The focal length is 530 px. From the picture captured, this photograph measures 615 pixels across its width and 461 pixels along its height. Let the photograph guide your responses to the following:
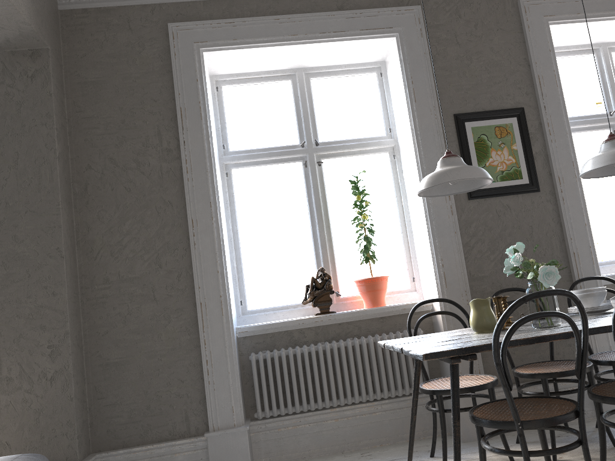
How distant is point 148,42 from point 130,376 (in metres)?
2.18

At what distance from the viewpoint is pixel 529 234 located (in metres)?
3.65

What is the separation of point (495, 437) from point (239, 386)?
5.37 ft

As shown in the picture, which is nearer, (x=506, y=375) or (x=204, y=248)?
(x=506, y=375)

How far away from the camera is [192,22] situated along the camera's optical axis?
11.8 ft

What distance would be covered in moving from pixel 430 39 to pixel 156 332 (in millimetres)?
2732

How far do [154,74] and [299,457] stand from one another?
2699mm

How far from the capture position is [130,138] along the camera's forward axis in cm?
347

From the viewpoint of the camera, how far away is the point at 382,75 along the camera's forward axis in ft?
13.5

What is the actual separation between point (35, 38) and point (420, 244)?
109 inches

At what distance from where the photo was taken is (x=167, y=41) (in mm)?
3593

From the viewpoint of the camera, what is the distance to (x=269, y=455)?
345 cm

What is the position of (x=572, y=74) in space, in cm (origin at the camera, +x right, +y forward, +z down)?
(378, 831, -243)

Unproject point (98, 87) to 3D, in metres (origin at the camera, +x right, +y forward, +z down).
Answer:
(-1.53, 3.50, -0.94)

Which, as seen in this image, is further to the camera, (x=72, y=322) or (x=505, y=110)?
(x=505, y=110)

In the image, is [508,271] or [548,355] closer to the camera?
[508,271]

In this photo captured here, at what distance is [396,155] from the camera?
159 inches

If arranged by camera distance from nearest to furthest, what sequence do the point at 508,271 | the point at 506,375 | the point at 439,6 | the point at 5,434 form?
the point at 506,375, the point at 508,271, the point at 5,434, the point at 439,6

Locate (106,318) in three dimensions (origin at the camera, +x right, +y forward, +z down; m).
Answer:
(-1.39, 3.28, 0.54)

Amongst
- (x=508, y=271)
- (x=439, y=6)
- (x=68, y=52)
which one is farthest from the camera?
(x=439, y=6)

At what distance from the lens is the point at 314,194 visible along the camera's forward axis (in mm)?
3915

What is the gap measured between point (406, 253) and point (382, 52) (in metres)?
1.51

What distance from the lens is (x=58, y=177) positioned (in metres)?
3.19
